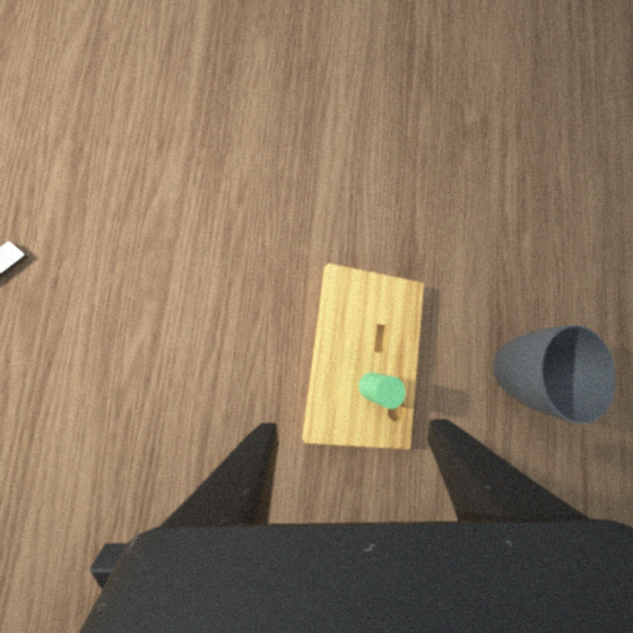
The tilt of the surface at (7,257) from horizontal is 1°.
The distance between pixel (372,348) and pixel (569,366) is 16 centimeters.
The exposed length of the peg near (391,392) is 3 centimeters.
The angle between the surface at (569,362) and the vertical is 13°.
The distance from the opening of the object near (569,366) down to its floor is 4 centimeters.
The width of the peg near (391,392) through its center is 2 centimeters.
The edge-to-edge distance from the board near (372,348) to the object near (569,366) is 7 centimeters.
